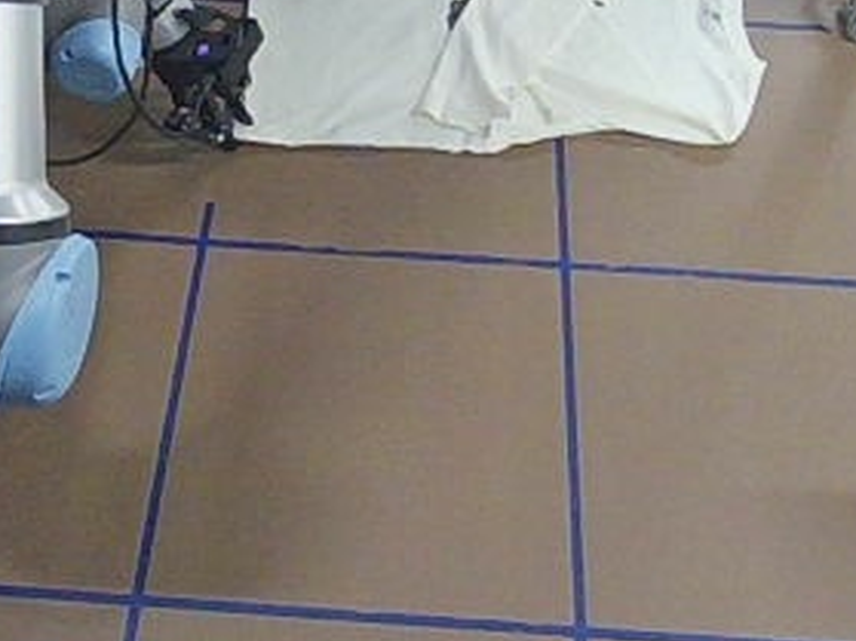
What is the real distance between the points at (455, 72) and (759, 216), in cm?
39.8
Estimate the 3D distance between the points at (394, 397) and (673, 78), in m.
0.568
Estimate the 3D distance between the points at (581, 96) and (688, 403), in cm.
41.7
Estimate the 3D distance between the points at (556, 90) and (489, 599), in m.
0.644
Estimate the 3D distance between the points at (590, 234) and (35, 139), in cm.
70.9
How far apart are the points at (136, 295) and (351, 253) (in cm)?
23.6
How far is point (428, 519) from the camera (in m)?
1.065
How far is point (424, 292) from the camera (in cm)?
121.4
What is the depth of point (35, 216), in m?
0.715
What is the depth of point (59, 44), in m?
1.018
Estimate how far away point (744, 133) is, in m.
1.345
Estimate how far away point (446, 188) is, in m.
1.298
